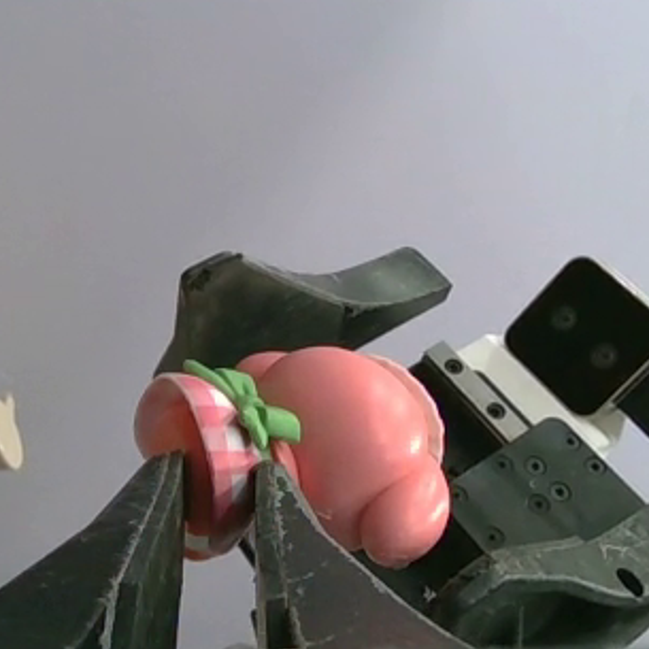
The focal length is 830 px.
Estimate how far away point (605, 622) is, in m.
0.208
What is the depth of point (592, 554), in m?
0.202
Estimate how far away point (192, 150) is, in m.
0.690
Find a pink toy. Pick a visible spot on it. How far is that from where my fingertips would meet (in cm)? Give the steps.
Where the fingertips would meet: pixel (216, 486), depth ~ 14.8 cm
Pink toy: pixel (360, 447), depth ~ 15.6 cm
Forward = object depth - fingertip depth = 15.6 - 14.8 = 0.8 cm
Right of the fingertips ~ 2.7 cm
Down from the fingertips ~ -0.6 cm
Straight-line distance = sqrt(forward**2 + right**2 + down**2) = sqrt(0.8**2 + 2.7**2 + (-0.6)**2) = 2.9 cm
